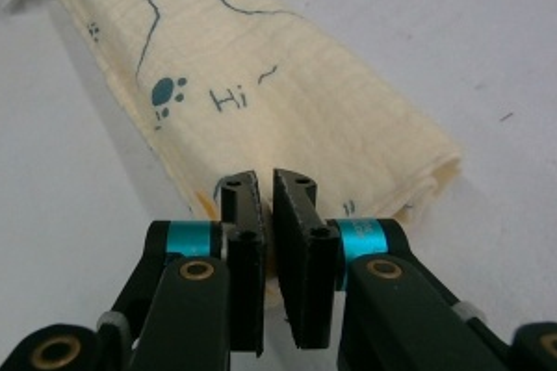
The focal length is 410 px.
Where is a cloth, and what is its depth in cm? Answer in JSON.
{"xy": [246, 93], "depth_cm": 14.2}
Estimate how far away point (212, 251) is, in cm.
8.2
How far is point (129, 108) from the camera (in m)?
0.177
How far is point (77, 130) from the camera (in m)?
0.183
